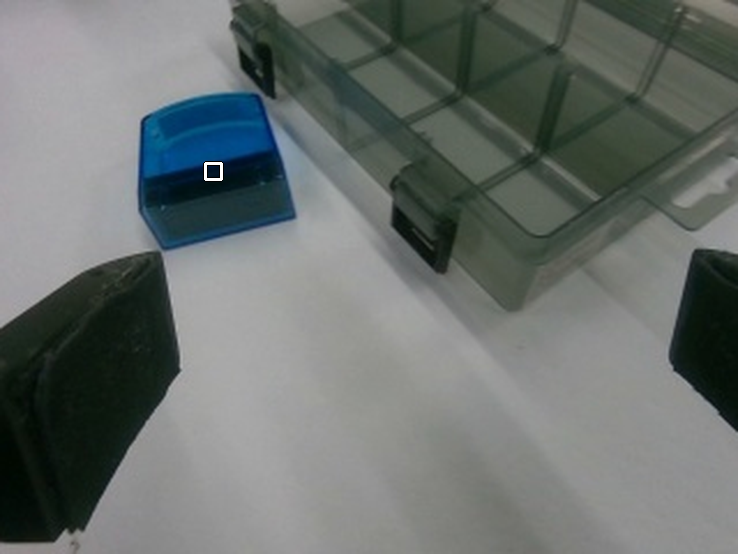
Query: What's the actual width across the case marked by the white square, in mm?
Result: 49
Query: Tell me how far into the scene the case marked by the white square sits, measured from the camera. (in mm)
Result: 174
